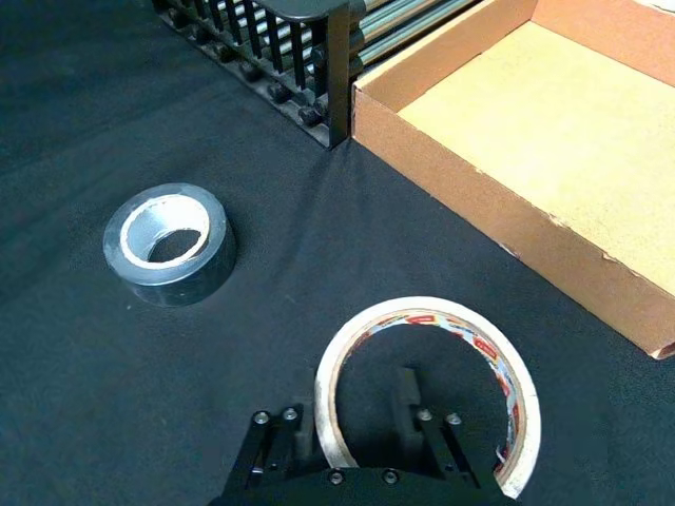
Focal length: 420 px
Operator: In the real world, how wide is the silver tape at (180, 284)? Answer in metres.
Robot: Maybe 0.058 metres.
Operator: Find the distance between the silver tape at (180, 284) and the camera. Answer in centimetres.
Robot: 18.7 centimetres, roughly.
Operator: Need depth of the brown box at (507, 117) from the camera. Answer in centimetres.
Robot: Close to 26.9 centimetres.
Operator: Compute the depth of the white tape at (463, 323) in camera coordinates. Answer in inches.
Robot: About 7.4 inches.
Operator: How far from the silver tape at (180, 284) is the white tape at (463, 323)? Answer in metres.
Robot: 0.129 metres or so.
